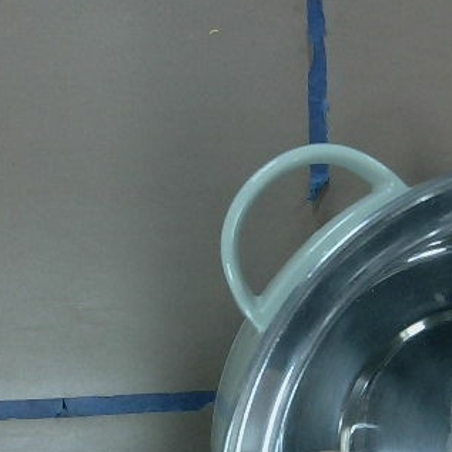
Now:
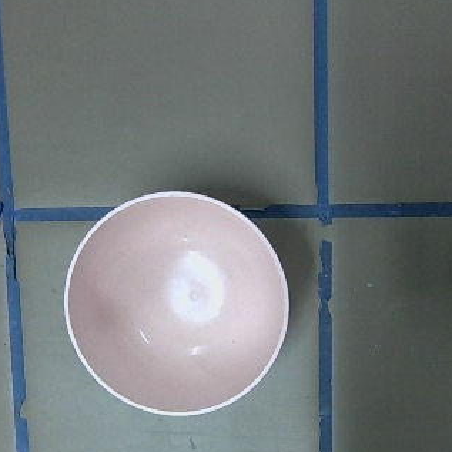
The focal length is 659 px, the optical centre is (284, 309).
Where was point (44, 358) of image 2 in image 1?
out of view
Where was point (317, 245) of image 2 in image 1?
out of view
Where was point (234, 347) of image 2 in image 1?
out of view
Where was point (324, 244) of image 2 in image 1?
out of view
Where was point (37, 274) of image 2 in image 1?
out of view
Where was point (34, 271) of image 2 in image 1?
out of view
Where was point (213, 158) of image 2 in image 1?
out of view
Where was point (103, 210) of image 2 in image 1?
out of view
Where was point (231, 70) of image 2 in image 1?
out of view
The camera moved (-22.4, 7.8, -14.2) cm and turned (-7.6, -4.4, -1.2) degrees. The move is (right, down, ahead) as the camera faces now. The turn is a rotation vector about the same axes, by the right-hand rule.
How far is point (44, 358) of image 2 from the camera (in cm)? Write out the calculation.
Match in image 1: out of view, so can't triangulate
Estimated depth ≈ 52.3 cm
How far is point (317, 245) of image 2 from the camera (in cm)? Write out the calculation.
Match in image 1: out of view, so can't triangulate
Estimated depth ≈ 50.2 cm
